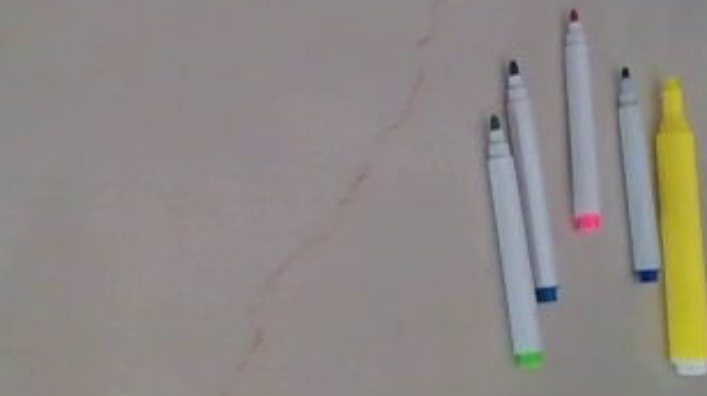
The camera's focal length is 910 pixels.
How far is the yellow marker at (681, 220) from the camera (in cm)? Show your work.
Actual size ≈ 12.1 cm
Endpoints: (672, 79), (692, 373)
Apparent size = √((692 − 672)² + (373 − 79)²) = 295 px
Depth = focal length × actual size ÷ apparent size = 910 × 12.1 ÷ 295 = 37.3 cm
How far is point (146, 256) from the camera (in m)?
0.241
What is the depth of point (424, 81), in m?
0.311
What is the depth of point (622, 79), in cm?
37.1
